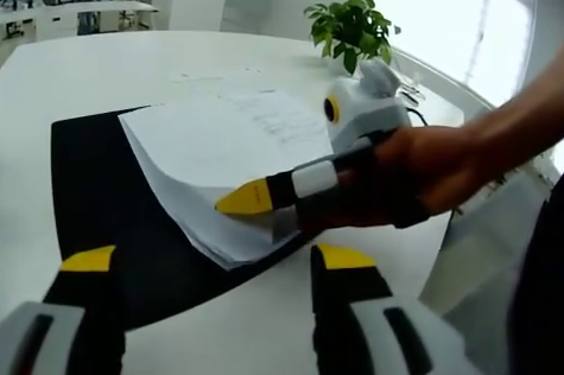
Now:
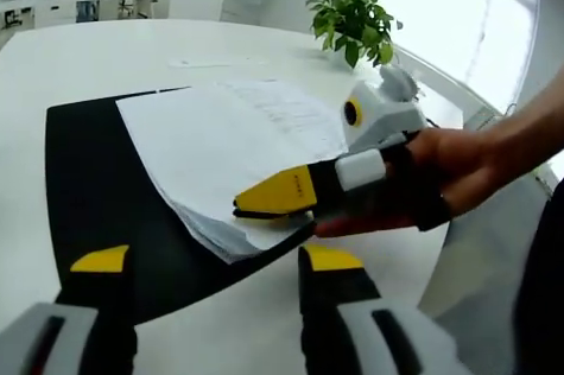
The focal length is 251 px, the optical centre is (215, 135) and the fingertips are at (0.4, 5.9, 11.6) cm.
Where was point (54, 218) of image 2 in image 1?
[61, 230]
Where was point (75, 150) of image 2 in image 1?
[80, 163]
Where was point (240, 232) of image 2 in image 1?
[236, 238]
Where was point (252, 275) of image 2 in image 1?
[251, 280]
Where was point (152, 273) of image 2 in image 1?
[155, 280]
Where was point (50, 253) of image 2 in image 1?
[58, 262]
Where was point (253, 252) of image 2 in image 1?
[251, 258]
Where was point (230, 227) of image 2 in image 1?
[227, 234]
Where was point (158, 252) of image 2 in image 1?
[160, 260]
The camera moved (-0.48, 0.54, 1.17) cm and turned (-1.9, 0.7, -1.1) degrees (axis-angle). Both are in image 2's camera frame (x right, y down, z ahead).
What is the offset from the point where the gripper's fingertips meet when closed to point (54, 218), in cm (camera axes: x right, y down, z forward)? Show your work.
Same point in image 1: (61, 230)
Lens distortion: too large to triangulate
Depth ≈ 18.2 cm
Right of the camera ≈ -14.5 cm
Down from the camera ≈ 7.5 cm
From the fingertips = (right, down, depth) − fingertips = (-14.5, 7.5, 18.2) − (0.4, 5.9, 11.6) = (-14.9, 1.6, 6.6) cm
Would closing now pinch that exact spot? no
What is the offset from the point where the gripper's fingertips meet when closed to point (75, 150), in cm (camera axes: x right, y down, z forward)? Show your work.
Same point in image 1: (80, 163)
Lens distortion: too large to triangulate
Depth ≈ 26.0 cm
Right of the camera ≈ -16.4 cm
Down from the camera ≈ 1.7 cm
From the fingertips = (right, down, depth) − fingertips = (-16.4, 1.7, 26.0) − (0.4, 5.9, 11.6) = (-16.8, -4.2, 14.4) cm
Would closing now pinch that exact spot? no
